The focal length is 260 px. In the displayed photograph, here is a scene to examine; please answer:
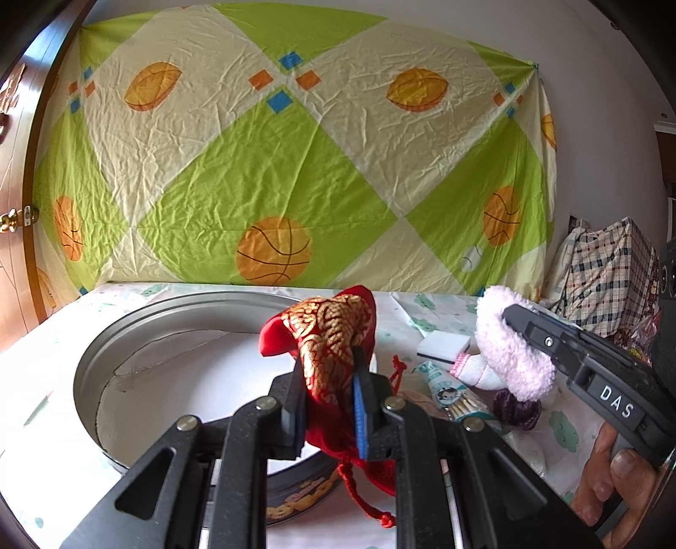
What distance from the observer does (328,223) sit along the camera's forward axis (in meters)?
0.475

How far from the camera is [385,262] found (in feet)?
1.779

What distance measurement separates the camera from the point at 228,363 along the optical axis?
0.878 feet

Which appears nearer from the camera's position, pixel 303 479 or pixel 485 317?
pixel 303 479

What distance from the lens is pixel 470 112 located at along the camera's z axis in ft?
1.382

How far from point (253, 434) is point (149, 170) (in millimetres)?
534

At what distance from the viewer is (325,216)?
468mm

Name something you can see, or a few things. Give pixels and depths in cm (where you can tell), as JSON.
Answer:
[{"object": "plaid bag", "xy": [609, 279]}, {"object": "round metal tin", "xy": [91, 359]}, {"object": "tube", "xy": [448, 391], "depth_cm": 20.7}, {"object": "fleece", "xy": [511, 342], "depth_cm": 11.8}]

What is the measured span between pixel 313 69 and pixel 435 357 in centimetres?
53.1

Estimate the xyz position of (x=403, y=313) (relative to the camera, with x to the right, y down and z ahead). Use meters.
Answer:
(0.133, 0.044, 0.458)

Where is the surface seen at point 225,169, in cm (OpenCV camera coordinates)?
(-19.2, -21.8, 40.7)

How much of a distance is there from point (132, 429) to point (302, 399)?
190 millimetres

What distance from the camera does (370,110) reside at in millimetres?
403

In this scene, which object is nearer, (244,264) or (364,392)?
(364,392)

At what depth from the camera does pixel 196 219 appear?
0.432m

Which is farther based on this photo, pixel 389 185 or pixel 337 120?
pixel 389 185

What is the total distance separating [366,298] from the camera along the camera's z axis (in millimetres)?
147

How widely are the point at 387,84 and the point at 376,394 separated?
21.39 inches
